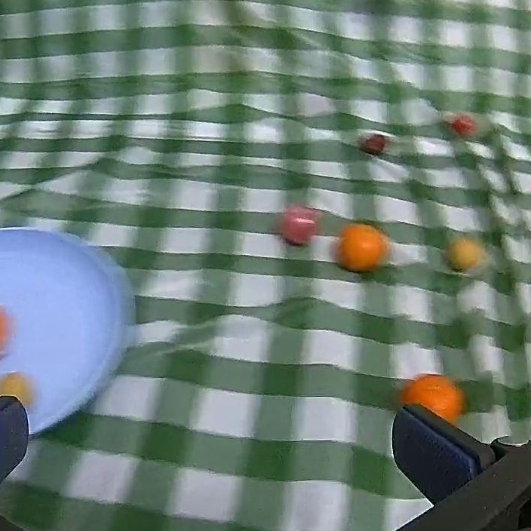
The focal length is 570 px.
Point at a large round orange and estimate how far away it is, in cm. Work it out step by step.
Pixel: (360, 245)
Edge pixels: (338, 242), (385, 254)
Apparent size = sqrt((385 - 338)**2 + (254 - 242)**2) = 49 px
True size ~ 3.8 cm
Depth = focal length * true size / apparent size = 570 * 3.8 / 49 = 44.2 cm
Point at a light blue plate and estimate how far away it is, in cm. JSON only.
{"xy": [66, 299], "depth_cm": 39.6}
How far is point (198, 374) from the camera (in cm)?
35.8
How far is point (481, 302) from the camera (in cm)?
38.9
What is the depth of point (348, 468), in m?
0.30
